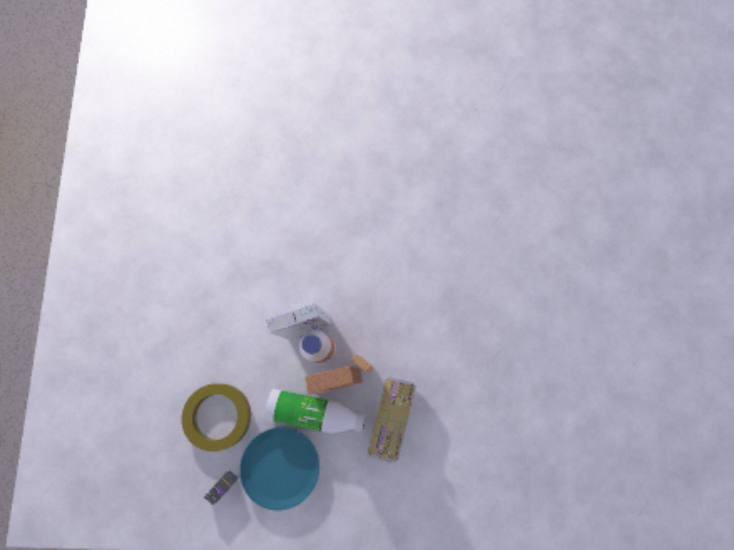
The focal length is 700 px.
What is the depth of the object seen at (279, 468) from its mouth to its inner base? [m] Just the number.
0.016
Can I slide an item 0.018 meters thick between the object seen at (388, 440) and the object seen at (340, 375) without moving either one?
yep
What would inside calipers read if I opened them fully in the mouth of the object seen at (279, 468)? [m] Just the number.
0.131
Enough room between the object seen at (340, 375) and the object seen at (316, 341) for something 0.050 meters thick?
nope
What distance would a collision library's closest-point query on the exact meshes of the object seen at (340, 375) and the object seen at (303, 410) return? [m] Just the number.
0.010
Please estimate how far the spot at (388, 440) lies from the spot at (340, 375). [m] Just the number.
0.179
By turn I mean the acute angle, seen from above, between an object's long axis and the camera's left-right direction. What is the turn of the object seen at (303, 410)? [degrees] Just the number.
12
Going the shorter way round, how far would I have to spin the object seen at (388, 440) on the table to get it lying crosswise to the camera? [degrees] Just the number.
75
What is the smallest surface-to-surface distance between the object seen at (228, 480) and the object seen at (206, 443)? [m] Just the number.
0.036
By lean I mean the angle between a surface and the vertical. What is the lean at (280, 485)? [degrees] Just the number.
90
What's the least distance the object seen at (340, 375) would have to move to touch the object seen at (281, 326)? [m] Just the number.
0.082
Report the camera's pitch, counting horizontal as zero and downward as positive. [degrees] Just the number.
80
